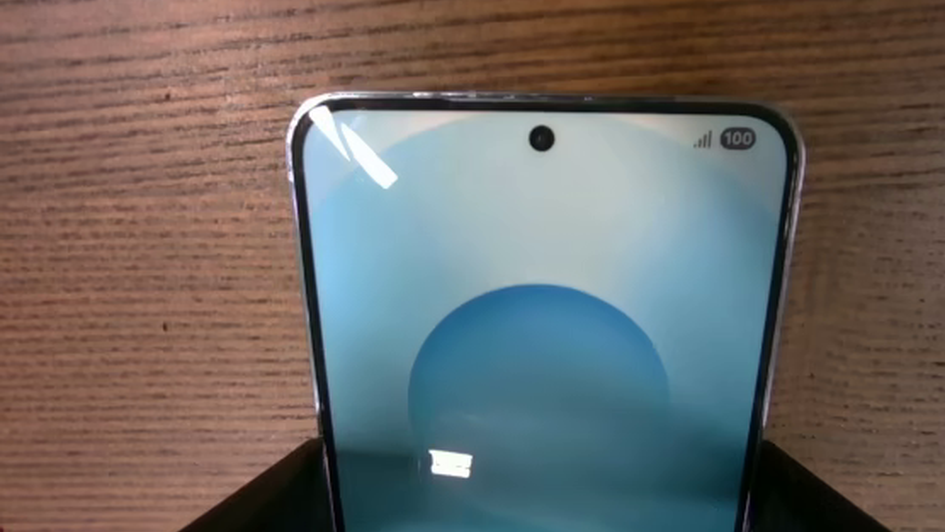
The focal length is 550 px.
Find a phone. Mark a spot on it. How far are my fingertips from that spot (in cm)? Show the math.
Where the fingertips would meet: pixel (539, 470), depth ~ 9.5 cm
Phone: pixel (546, 233), depth ~ 7.5 cm
Forward = object depth - fingertip depth = 7.5 - 9.5 = -2.0 cm
Right of the fingertips ~ 0.1 cm
Down from the fingertips ~ -3.9 cm
Distance = sqrt(forward**2 + right**2 + down**2) = sqrt((-2.0)**2 + 0.1**2 + (-3.9)**2) = 4.4 cm
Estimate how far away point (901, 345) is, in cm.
9.3
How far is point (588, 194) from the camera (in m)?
0.073
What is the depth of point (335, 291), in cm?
7.8
